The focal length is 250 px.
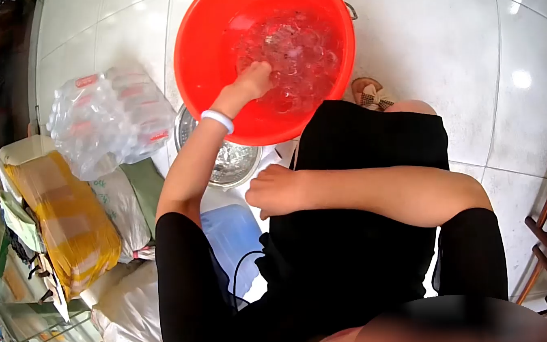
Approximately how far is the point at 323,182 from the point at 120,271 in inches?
38.87

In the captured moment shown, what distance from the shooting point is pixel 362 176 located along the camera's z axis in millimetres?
270

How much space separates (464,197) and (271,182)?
0.242 meters

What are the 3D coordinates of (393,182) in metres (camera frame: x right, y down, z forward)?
(0.133, 0.013, 0.255)

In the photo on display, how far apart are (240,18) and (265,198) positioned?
0.468 m

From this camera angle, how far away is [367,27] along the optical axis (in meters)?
0.638

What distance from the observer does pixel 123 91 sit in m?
0.730

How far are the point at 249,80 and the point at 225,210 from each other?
1.934 feet

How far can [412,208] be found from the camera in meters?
0.244

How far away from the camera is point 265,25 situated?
0.550 m

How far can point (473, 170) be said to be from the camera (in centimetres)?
60.2

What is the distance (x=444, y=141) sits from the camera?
289 mm

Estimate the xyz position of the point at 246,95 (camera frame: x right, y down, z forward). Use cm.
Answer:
(-4.6, -12.5, 40.0)

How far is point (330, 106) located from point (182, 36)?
1.143 feet

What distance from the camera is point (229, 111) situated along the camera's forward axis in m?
0.386

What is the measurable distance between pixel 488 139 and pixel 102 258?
4.218ft

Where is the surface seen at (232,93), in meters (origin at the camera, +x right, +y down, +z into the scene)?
(-0.068, -0.125, 0.389)

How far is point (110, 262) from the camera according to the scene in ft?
2.332
